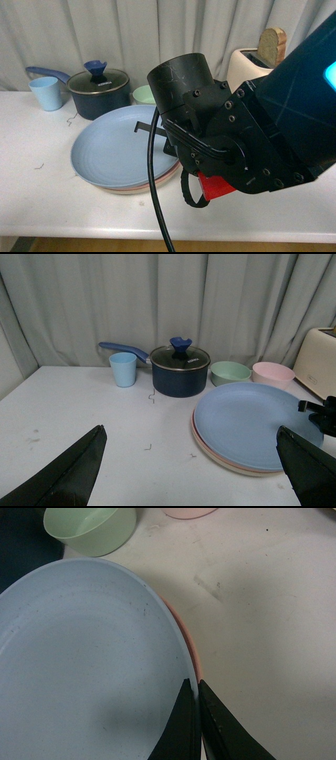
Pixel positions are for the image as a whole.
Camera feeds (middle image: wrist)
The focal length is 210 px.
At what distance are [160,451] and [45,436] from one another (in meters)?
0.250

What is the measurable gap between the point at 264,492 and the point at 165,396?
0.321 metres

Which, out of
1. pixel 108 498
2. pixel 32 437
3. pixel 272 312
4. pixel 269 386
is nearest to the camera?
pixel 108 498

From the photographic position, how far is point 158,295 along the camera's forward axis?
56.3 cm

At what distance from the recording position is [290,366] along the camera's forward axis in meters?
0.704

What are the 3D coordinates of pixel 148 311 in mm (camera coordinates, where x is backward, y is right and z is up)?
(-595, -55, 202)

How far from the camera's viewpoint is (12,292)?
55.8 centimetres

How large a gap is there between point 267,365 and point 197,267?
1.221ft

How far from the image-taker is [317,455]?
78 mm

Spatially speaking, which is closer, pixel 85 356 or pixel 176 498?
pixel 176 498

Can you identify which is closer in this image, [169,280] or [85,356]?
[169,280]

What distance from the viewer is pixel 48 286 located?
55.5 cm

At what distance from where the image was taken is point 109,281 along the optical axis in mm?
542

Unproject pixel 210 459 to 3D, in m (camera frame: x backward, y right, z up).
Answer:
(-0.397, 0.081, -0.144)

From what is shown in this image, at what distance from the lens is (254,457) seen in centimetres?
39.2

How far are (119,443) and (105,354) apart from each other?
345 mm

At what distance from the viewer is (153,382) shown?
1.989 feet

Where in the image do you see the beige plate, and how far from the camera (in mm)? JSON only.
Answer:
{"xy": [231, 467], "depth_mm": 360}
